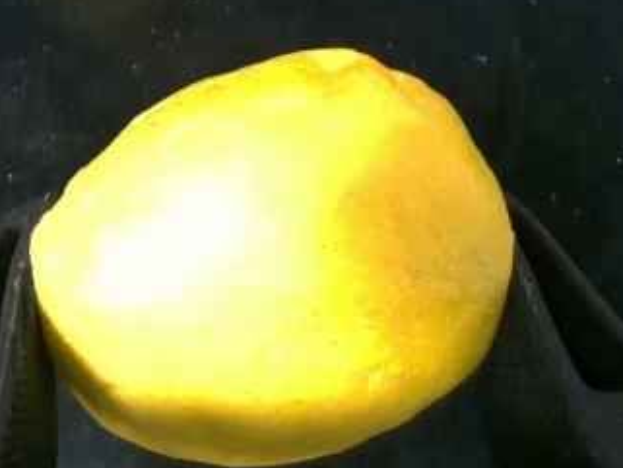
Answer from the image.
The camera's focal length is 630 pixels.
Along the viewing direction, how far away is the yellow lemon near (270, 261)? Roughly 79 mm.
How far from the camera would you say pixel (262, 245) is? Roughly 79 mm.
Please tell me the depth of pixel (259, 272) as seen from the camera. Roughly 79 mm.
